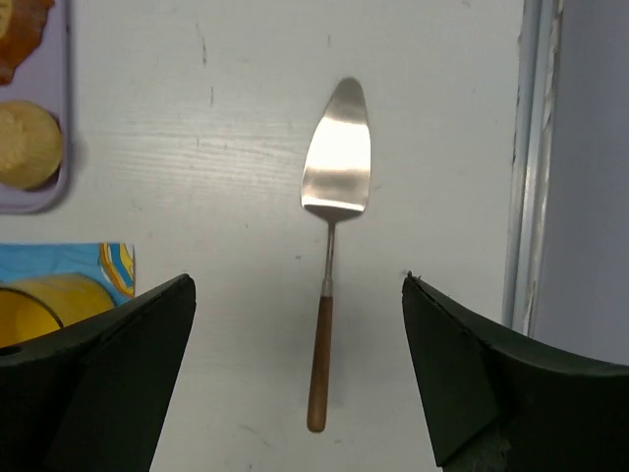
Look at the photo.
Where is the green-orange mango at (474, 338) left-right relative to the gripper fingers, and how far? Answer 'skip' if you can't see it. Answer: skip
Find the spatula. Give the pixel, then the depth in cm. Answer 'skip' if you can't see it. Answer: (334, 166), 33.5 cm
